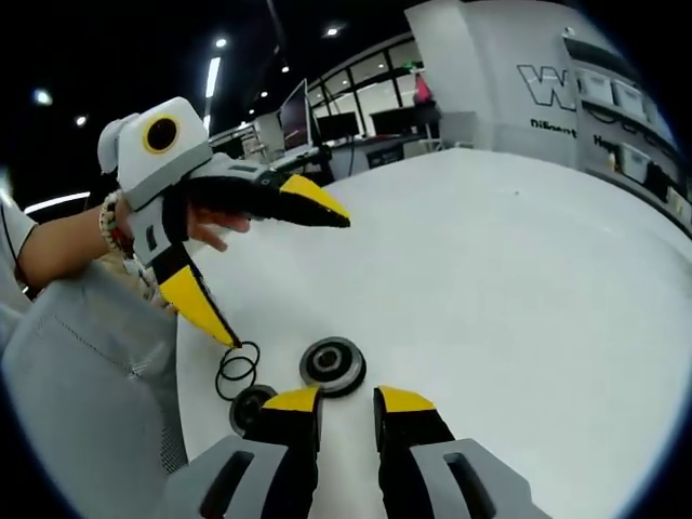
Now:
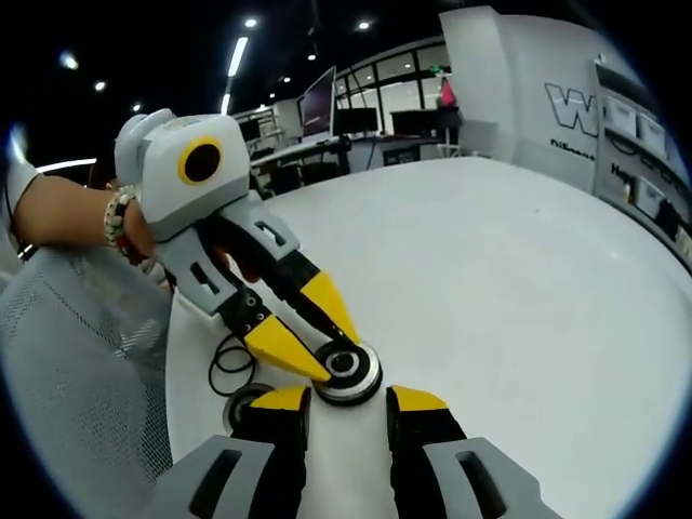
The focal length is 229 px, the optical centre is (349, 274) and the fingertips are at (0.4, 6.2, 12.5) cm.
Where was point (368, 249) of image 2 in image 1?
[352, 253]
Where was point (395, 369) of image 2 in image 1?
[383, 369]
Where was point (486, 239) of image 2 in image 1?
[468, 229]
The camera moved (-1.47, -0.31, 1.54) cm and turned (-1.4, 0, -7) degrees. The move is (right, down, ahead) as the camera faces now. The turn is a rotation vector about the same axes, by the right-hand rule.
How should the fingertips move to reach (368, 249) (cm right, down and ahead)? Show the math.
Match in image 1: (352, 253)
Lens distortion: small
Corrected for the turn = (352, 253) rotated by (1.4, 0, 7) degrees = (355, 248)
Parallax in x = 355 - 368 = -13 px
Pixels from centre = 355 - 349 = 6 px
Depth = (focal length * move right - pixels from centre * move ahead) / parallax = (229 * (-1.47) - 6 * 1.54) / (-13) = (-336.63 - 9.24) / (-13) = -345.87 / (-13) = 26.6 cm
Right of the camera = (x - centre x) * depth / focal length = (368 - 349) * 26.6 / 229 = 2.2 cm
Down from the camera = (y - centre y) * depth / focal length = (249 - 274) * 26.6 / 229 = -2.9 cm
From the fingertips = (right, down, depth) - fingertips = (2.2, -2.9, 26.6) - (0.4, 6.2, 12.5) = (1.8, -9.1, 14.1) cm
Between the fingers? no
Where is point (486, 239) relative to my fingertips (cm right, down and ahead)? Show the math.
Match in image 1: (468, 229)
Lens distortion: too large to triangulate
Estimated depth: about 25.2 cm
Right of the camera: about 17.5 cm
Down from the camera: about -4.4 cm
From the fingertips = (right, down, depth) - fingertips = (17.5, -4.4, 25.2) - (0.4, 6.2, 12.5) = (17.1, -10.6, 12.7) cm
Between the fingers? no
